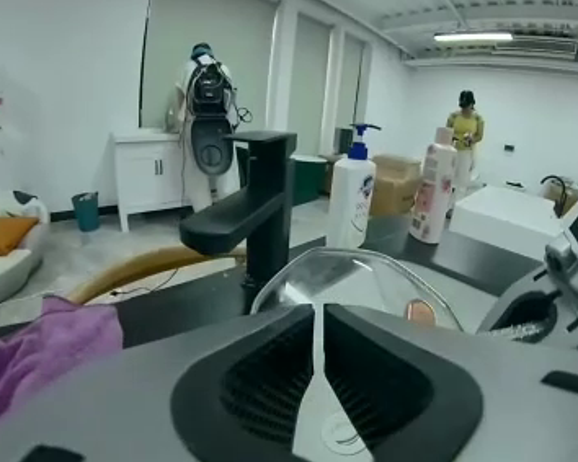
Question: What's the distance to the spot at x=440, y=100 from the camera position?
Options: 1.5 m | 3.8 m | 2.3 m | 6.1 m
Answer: 3.8 m

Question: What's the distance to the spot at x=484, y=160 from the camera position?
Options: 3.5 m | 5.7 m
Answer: 3.5 m

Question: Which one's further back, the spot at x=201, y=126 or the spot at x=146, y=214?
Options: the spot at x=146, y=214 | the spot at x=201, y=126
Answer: the spot at x=146, y=214

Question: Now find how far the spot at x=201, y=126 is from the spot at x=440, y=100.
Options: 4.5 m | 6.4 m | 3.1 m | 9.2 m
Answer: 4.5 m

